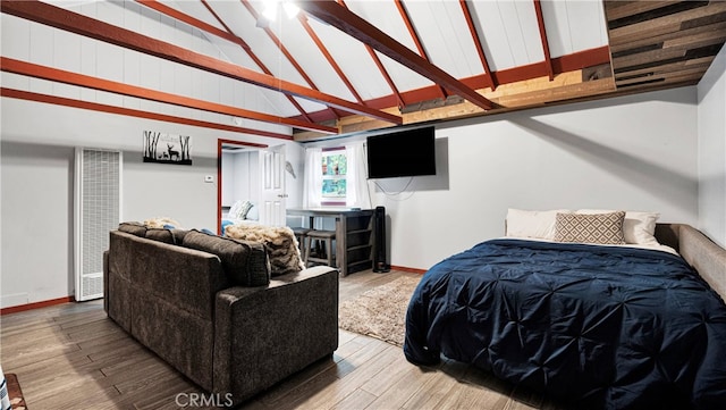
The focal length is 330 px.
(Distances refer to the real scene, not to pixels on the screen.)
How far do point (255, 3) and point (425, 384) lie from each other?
16.1 feet

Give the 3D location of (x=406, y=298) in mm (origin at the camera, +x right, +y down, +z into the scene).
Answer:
(486, 1034, 3691)

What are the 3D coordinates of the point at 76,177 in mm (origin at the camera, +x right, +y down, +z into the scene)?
(-3220, -306, 3732)

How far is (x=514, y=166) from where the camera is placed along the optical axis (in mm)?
4230

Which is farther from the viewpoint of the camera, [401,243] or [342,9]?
[401,243]

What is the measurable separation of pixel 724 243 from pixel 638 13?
5.88 feet

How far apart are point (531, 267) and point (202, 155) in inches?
184

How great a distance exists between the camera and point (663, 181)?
11.2 ft

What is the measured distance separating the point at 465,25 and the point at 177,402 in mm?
4185

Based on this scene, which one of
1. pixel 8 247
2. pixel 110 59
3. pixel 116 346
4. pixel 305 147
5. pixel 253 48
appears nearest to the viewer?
pixel 116 346

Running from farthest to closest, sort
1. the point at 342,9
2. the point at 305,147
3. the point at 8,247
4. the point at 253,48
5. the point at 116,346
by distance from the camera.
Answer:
the point at 305,147, the point at 253,48, the point at 8,247, the point at 116,346, the point at 342,9

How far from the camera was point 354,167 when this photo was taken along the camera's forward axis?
18.7ft

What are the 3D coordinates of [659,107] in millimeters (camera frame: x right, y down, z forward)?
(3033, -997, 3395)

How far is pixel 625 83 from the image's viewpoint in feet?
10.3

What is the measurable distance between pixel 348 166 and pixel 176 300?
4062 millimetres

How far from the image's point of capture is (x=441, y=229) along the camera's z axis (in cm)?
483

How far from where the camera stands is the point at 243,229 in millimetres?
2342

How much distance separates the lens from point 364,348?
8.34 feet

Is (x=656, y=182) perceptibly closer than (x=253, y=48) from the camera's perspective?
Yes

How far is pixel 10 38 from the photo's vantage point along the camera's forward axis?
3396 millimetres

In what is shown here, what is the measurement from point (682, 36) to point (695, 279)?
1505 millimetres

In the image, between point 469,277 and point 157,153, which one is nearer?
point 469,277

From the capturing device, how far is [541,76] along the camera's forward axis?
382 centimetres
